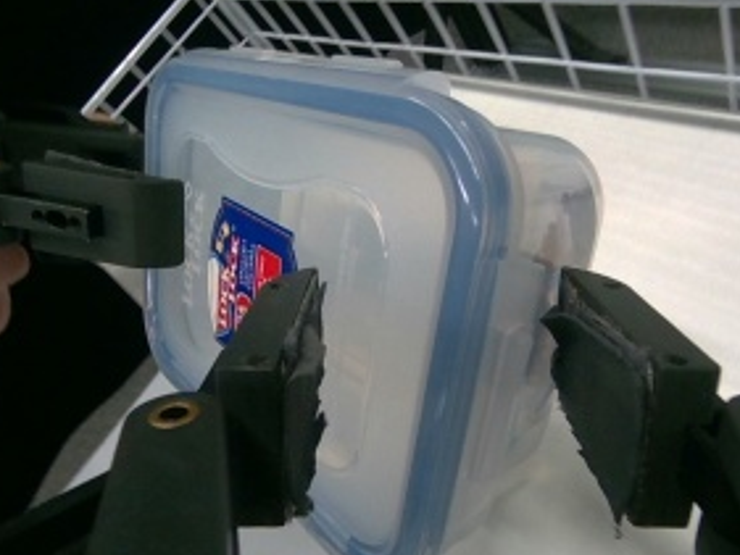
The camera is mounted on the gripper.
From the spot at pixel (298, 337), how far is the spot at pixel (554, 516)?
(a) 14.0 cm
(b) 52.6 cm
(c) 27.2 cm
(d) 101.9 cm
-> (c)
Could you work out the distance between the spot at pixel (635, 311) and the spot at pixel (717, 480)?
(a) 1.2 cm
(b) 0.6 cm
(c) 5.9 cm
(d) 2.7 cm
-> (d)
How far apart, point to point, are the spot at pixel (322, 238) and the spot at pixel (98, 132)?
(a) 10.4 cm
(b) 5.9 cm
-> (a)
what depth is the spot at pixel (98, 132) at
(a) 20.3 cm
(b) 35.7 cm
(c) 11.6 cm
(d) 62.7 cm
-> (a)
the camera and the spot at pixel (190, 522) more than 3 cm apart?
(a) Yes
(b) No
-> (a)
At what distance from the camera does the spot at pixel (322, 238) appear?
(a) 44.6 cm
(b) 75.8 cm
(c) 26.2 cm
(d) 15.4 cm
-> (d)
Checking: how far is the spot at pixel (298, 337) from my camera right now?
(a) 8.8 cm
(b) 5.2 cm
-> (a)
What's the depth of the spot at pixel (554, 516) in this frame?
(a) 8.5 cm
(b) 57.8 cm
(c) 16.1 cm
(d) 30.5 cm
-> (d)
